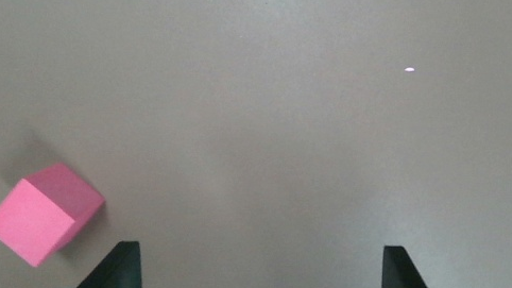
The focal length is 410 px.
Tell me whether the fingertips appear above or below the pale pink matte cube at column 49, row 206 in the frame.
Below.
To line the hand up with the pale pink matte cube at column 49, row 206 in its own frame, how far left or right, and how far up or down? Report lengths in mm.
200 millimetres left; 39 millimetres down.
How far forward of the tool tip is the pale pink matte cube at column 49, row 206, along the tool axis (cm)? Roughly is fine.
Roughly 19 centimetres.
